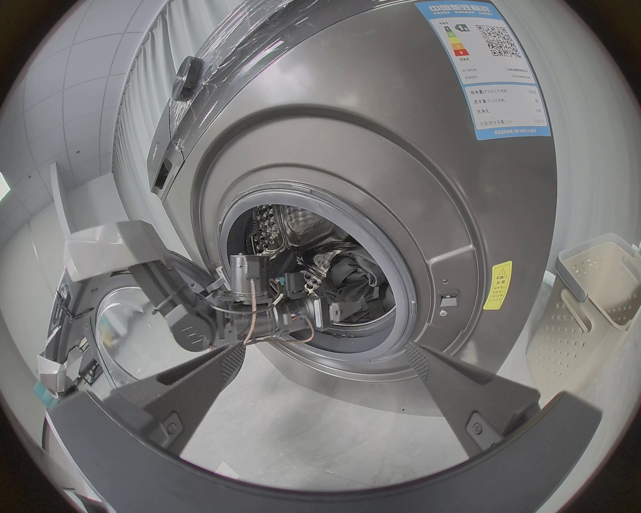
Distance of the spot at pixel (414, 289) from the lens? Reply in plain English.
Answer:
The depth is 15.6 cm.
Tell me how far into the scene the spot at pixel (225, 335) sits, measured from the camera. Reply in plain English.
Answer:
About 19.3 cm from the camera.
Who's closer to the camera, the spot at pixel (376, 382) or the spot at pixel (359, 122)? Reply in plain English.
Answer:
The spot at pixel (359, 122), by the look of it.
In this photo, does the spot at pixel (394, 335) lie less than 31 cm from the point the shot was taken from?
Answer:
Yes
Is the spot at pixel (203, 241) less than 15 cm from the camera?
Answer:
No
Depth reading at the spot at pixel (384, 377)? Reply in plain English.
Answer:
Around 26.6 cm.
